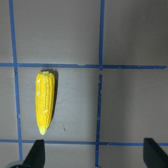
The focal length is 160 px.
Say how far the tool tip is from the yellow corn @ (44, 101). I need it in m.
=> About 0.288 m straight-line.
